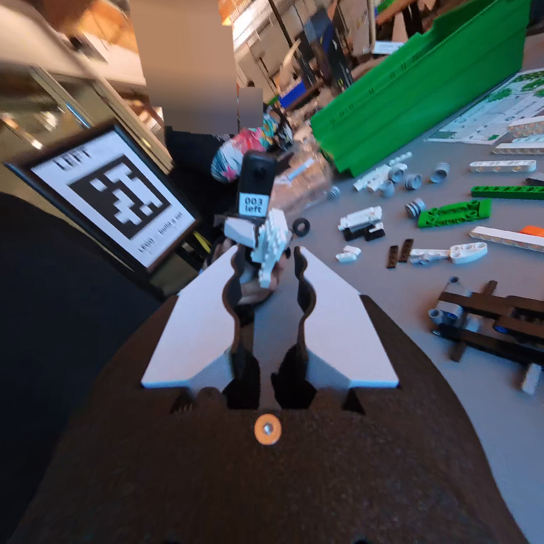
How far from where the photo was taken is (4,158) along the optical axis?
2.657 metres

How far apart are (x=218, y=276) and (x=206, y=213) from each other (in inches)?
37.47

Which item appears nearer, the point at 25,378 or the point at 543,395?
the point at 543,395

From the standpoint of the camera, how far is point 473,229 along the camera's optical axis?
0.203m

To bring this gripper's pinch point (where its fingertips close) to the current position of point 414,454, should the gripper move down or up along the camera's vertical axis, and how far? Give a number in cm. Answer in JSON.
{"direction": "down", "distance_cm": 5.2}

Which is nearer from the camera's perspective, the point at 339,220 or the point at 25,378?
the point at 25,378

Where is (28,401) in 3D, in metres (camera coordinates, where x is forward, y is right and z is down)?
(0.163, -0.174, 0.092)

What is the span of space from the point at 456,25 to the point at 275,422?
666 millimetres

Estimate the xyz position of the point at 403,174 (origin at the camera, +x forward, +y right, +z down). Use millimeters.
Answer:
(328, 189, -140)

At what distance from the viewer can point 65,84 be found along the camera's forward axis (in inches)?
107.98

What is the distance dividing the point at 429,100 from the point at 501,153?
16.8 centimetres

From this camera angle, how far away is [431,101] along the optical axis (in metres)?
0.352

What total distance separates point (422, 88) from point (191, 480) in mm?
494

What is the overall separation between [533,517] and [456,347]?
0.259 ft

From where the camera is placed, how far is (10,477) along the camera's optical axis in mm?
146

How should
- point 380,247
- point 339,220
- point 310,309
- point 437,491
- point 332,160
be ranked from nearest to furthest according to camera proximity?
1. point 437,491
2. point 310,309
3. point 380,247
4. point 339,220
5. point 332,160

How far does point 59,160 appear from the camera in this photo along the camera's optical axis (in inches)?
17.91

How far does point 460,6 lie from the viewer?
1.249 ft

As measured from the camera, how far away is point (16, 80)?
2293mm

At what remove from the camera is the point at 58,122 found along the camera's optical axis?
9.683 feet

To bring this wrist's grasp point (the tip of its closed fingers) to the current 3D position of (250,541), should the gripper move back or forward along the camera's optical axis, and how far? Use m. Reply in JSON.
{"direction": "back", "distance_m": 0.116}

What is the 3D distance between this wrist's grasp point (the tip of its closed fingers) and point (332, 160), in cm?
37.1

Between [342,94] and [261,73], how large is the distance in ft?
19.160

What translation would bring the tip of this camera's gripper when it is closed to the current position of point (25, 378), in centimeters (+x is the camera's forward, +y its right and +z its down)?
(1.3, -17.8, 9.2)

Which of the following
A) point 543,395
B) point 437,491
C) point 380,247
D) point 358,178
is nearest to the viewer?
point 437,491

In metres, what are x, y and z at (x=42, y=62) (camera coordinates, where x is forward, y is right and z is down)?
(2.309, -2.318, -2.117)

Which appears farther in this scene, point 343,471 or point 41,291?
point 41,291
